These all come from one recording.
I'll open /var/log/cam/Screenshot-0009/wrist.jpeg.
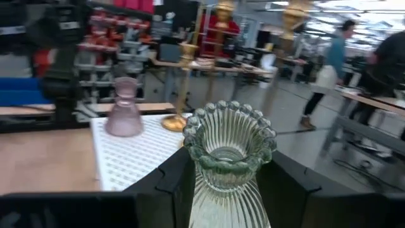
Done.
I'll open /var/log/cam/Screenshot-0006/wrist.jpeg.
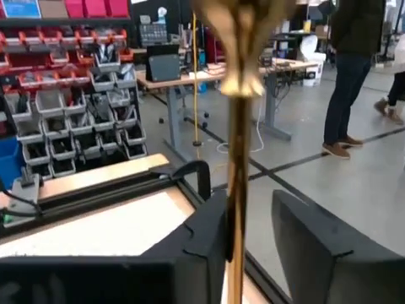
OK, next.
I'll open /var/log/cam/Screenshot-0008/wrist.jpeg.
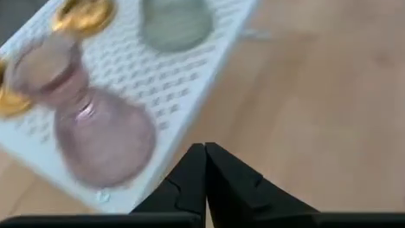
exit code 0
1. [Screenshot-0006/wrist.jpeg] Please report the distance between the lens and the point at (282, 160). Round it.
2.5 m.
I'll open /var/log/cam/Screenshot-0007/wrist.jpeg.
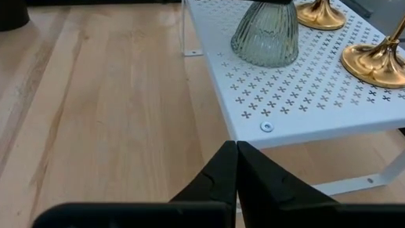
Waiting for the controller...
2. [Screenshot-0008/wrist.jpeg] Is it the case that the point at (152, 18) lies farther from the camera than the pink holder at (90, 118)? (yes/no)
Yes.
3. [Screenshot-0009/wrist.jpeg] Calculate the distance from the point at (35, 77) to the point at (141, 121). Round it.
2.5 m.
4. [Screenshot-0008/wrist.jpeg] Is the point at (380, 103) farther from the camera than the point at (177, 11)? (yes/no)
Yes.
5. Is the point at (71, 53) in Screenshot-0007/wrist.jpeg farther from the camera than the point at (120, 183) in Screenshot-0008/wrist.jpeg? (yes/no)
Yes.
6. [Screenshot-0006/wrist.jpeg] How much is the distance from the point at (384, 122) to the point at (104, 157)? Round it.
3.2 m.
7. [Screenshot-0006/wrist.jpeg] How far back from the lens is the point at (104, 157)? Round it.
2.2 m.
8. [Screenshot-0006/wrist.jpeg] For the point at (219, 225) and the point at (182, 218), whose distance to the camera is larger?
The point at (182, 218).
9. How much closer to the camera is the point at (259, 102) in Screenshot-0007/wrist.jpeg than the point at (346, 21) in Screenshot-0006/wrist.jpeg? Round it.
1.9 m.
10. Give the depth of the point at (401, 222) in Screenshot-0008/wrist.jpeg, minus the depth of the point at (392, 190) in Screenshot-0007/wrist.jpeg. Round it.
-0.3 m.
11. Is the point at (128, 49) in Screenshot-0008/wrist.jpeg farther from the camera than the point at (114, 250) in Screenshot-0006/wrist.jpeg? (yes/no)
No.
